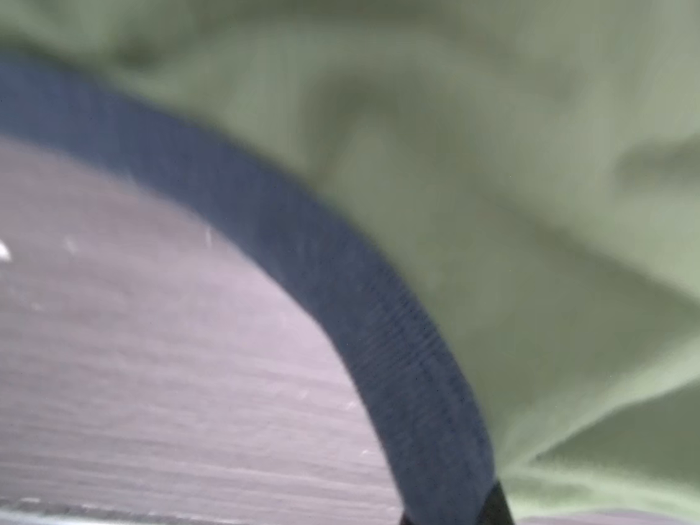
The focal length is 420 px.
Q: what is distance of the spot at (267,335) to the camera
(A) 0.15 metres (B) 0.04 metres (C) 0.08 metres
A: (A) 0.15 metres
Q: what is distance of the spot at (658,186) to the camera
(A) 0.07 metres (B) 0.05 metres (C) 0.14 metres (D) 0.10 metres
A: (D) 0.10 metres
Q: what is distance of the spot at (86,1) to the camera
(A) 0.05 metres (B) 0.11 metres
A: (B) 0.11 metres
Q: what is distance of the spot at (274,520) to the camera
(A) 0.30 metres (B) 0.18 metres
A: (B) 0.18 metres
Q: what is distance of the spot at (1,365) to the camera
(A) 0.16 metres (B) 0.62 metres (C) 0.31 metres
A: (A) 0.16 metres
